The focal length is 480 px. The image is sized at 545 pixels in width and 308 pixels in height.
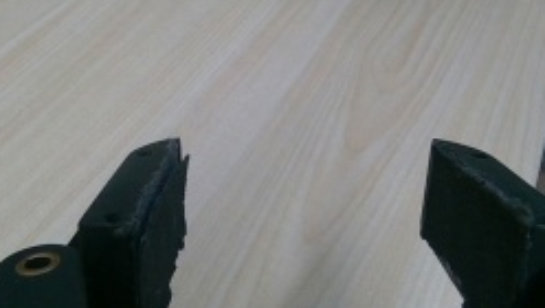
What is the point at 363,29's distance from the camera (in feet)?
0.769

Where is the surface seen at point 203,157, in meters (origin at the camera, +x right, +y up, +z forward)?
(-0.027, -0.001, 0.185)

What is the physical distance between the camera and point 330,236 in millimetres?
168

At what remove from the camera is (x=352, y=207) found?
17.5 cm

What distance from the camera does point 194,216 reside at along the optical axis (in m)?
0.169

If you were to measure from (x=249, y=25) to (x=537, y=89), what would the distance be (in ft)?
0.447

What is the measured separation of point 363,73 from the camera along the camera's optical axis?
0.216 m

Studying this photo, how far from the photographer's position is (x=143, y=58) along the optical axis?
21.4 centimetres

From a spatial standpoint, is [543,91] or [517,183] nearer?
[517,183]

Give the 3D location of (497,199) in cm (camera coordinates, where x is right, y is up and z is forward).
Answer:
(3.6, -0.7, 7.7)

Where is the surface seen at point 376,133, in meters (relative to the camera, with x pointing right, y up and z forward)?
(0.043, 0.009, 0.197)

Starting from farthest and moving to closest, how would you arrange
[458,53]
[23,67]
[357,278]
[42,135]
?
[458,53], [23,67], [42,135], [357,278]

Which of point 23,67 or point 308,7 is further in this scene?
point 308,7

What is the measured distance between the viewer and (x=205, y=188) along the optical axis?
176 millimetres

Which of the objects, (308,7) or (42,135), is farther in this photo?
(308,7)

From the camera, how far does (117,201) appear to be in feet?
0.247

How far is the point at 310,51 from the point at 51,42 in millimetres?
120

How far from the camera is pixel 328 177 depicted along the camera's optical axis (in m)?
0.183

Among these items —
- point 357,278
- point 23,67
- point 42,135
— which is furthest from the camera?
point 23,67

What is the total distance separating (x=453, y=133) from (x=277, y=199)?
0.081 meters

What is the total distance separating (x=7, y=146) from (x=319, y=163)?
121 millimetres

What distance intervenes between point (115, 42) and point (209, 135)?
2.78 inches

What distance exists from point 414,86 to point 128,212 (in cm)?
16.9
